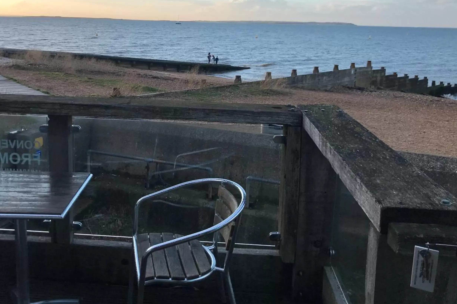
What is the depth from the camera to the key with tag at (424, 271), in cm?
133.6
